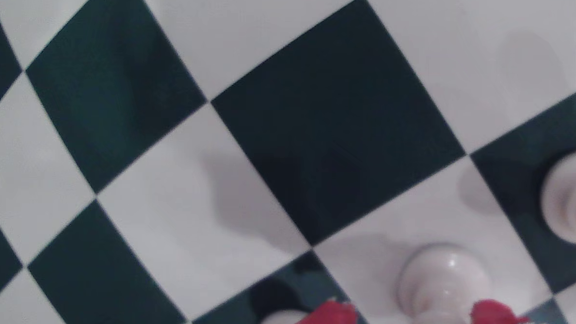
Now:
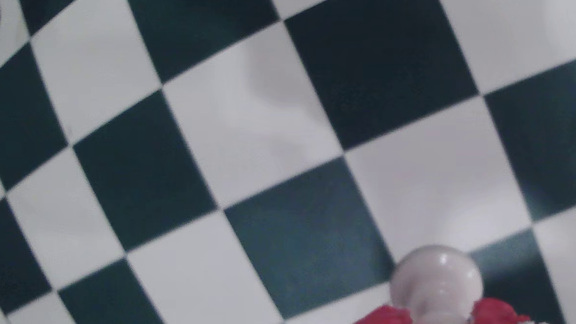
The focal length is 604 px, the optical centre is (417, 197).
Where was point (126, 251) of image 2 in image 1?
out of view
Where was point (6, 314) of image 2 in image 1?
out of view
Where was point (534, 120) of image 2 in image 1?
out of view
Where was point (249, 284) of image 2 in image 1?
[56, 155]
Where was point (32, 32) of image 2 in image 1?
out of view
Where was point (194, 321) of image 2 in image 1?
[20, 220]
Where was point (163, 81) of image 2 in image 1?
out of view
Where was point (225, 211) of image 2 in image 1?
[27, 71]
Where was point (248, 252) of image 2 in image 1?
[49, 114]
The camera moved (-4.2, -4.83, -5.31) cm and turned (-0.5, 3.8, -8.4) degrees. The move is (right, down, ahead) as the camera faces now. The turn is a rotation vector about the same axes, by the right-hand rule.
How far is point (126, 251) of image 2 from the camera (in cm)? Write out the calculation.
Match in image 1: out of view, so can't triangulate
Depth by eye ≈ 15.9 cm
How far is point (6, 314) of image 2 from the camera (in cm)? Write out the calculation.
Match in image 1: out of view, so can't triangulate
Depth by eye ≈ 16.8 cm
